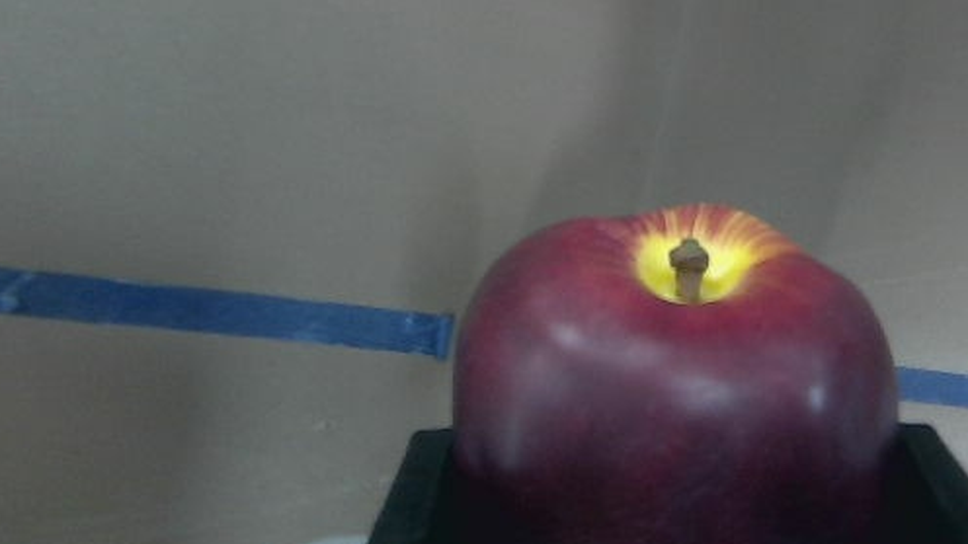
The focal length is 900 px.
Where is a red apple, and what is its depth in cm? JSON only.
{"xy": [678, 385], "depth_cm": 14.2}
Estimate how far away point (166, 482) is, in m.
0.201
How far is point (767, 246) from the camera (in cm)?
17.7
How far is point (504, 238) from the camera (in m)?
0.217
